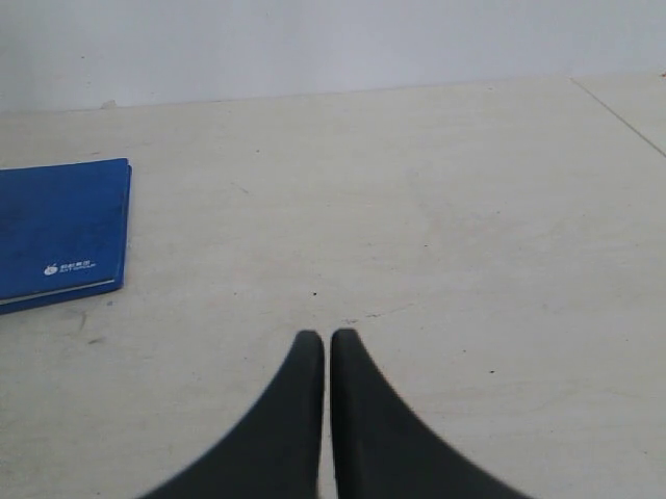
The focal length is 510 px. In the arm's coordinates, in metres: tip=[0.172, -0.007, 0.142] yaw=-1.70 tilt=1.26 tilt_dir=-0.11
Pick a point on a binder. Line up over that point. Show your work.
Binder: at (62, 234)
Going straight down, the gripper lands: below the picture
Offset right in the picture ~ -0.219 m
Offset up in the picture ~ 0.248 m
Picture right, in the arm's axes = (cos(yaw), sin(yaw)) = (cos(-1.70), sin(-1.70)) = (-0.129, -0.992)
Picture up, in the arm's axes = (-sin(yaw), cos(yaw)) = (0.992, -0.129)
Move = offset right * picture right + offset up * picture up = -0.219 * (-0.129, -0.992) + 0.248 * (0.992, -0.129) = (0.274, 0.185) m
Target = tip + move = (0.172, -0.007) + (0.274, 0.185) = (0.446, 0.178) m
Distance to move = sqrt(0.274**2 + 0.185**2) = 0.331 m
Lined up to begin with (within 0.02 m)? 0.331 >= 0.02, so no
